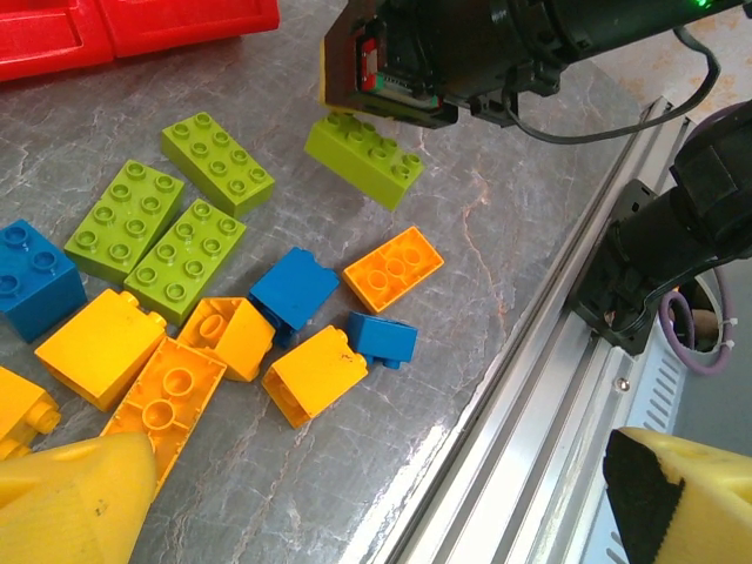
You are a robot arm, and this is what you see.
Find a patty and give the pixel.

Can't see any patty.

